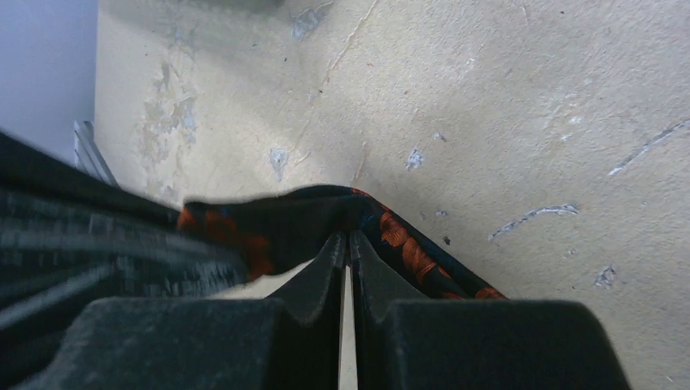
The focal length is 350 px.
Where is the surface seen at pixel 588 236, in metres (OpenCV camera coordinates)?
(0.068, 0.010, 0.100)

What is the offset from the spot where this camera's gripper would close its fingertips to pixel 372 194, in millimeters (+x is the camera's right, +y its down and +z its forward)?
(10, -18, 1)

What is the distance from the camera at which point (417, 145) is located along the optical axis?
133 mm

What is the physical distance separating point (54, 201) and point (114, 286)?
26 mm

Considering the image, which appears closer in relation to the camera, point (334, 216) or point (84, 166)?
point (334, 216)

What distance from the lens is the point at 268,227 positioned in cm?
11.8

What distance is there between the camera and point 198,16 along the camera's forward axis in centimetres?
23.1

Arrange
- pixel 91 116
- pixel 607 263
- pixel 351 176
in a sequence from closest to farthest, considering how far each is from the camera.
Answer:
pixel 607 263 → pixel 351 176 → pixel 91 116

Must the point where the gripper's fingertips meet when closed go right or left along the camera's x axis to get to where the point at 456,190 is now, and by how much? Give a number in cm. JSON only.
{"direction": "right", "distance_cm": 3.9}

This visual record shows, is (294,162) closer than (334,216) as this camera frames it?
No

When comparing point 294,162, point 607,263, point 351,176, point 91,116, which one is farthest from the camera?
point 91,116

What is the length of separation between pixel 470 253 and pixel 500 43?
0.070 meters

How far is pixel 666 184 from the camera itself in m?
0.087

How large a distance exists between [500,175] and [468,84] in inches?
1.27

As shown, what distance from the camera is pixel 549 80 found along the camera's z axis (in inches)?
4.00

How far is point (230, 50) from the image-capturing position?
20.9 cm

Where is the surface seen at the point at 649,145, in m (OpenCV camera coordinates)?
(0.076, -0.014, 0.089)

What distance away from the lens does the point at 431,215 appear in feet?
0.437

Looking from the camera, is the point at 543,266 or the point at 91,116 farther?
the point at 91,116

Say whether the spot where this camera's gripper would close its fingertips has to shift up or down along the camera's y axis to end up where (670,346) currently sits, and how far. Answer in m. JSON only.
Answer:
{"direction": "down", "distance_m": 0.023}

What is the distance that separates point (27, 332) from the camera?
3.56 inches

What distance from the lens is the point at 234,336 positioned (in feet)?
0.104

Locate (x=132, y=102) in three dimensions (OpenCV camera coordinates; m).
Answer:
(-0.208, -0.093, 0.332)

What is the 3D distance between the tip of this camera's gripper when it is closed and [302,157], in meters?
0.052

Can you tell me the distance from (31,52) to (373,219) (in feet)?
1.516

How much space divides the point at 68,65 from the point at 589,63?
1.693 feet

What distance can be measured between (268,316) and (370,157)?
0.395 feet
